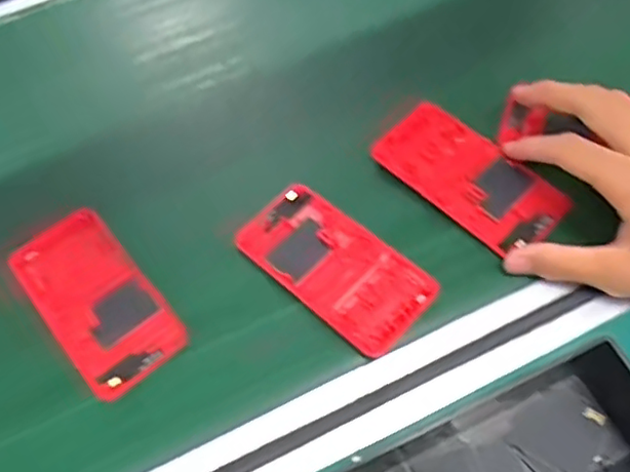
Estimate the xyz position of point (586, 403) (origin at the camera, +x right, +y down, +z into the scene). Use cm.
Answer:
(14.3, 8.8, 33.7)

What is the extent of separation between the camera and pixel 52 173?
1.945 ft

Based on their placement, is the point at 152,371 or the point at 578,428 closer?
the point at 578,428

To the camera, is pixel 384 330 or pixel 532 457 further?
pixel 384 330

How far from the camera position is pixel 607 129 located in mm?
375

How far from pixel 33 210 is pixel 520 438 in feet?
1.493

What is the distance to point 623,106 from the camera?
389mm

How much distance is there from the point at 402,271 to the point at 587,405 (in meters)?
0.123

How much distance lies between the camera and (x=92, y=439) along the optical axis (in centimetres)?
35.6

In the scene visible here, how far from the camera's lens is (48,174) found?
0.590 meters

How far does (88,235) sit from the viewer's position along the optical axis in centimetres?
41.7

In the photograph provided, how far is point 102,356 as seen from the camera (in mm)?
376

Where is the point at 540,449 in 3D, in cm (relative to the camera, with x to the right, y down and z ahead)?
(11.6, 11.0, 32.8)

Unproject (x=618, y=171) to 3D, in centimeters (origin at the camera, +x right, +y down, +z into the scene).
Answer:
(16.5, -3.5, 34.7)

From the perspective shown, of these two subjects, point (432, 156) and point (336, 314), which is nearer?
point (336, 314)

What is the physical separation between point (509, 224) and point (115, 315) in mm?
250

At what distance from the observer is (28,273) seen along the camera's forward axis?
403 mm

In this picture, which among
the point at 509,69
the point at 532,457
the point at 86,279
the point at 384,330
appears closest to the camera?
the point at 532,457

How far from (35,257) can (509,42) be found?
0.692 m

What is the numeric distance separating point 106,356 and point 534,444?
0.243 m

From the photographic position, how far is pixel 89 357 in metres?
0.375

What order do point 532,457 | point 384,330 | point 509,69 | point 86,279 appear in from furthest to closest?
point 509,69, point 86,279, point 384,330, point 532,457

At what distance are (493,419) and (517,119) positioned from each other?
0.211m
